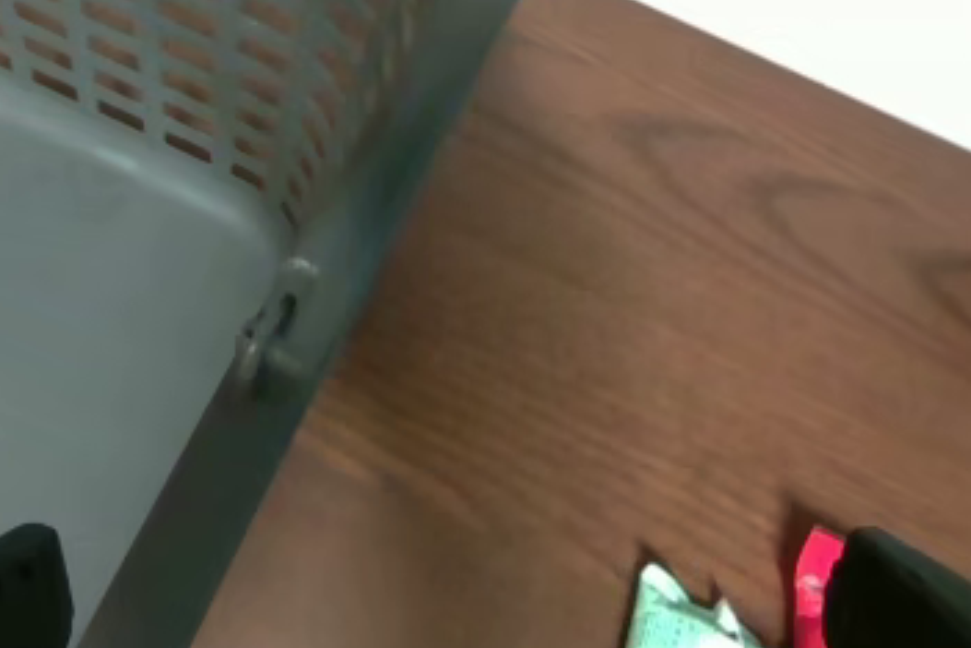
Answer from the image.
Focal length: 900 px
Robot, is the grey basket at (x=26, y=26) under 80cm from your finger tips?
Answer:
Yes
